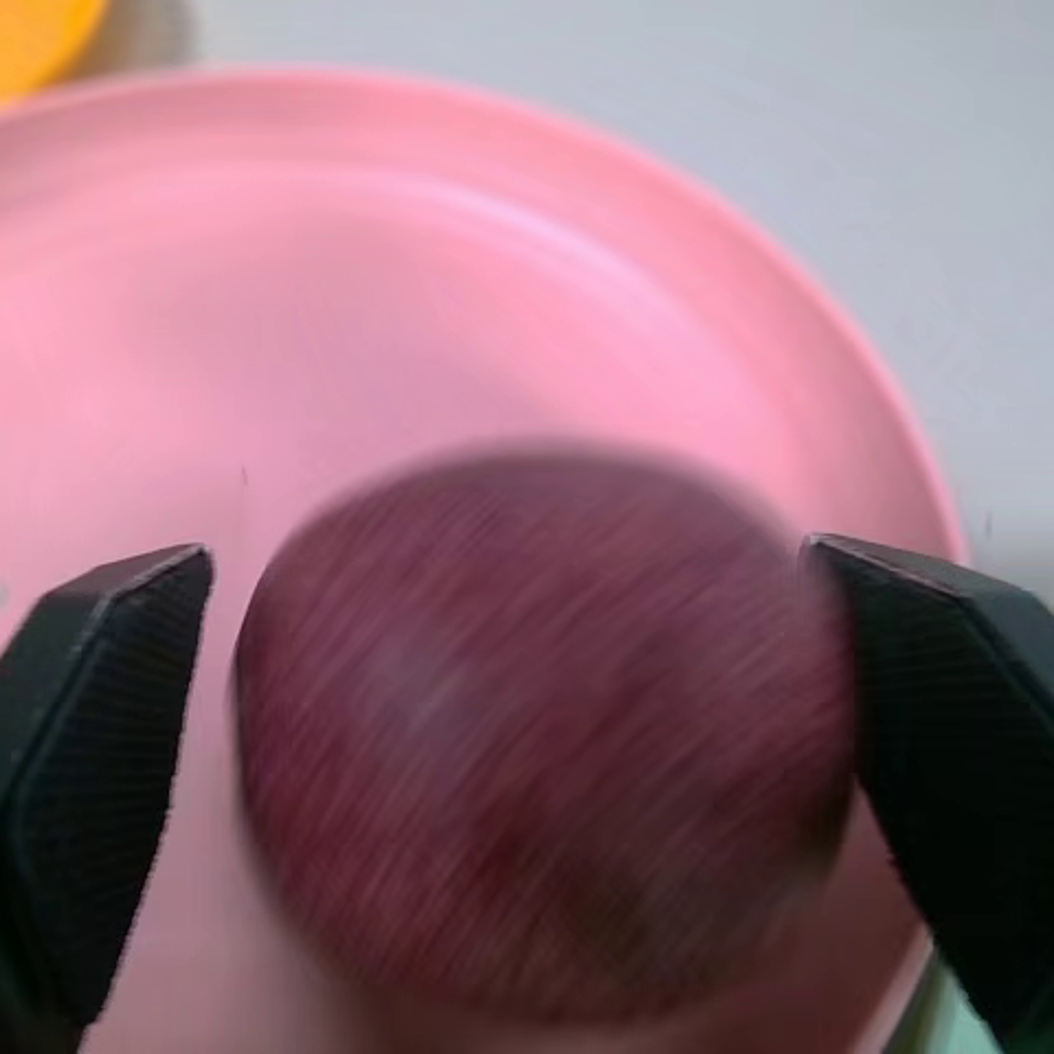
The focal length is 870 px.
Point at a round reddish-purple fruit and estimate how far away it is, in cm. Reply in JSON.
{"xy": [530, 736], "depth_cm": 7.2}
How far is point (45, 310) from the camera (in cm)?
15.5
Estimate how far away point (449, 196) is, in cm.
17.3
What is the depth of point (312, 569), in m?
0.084
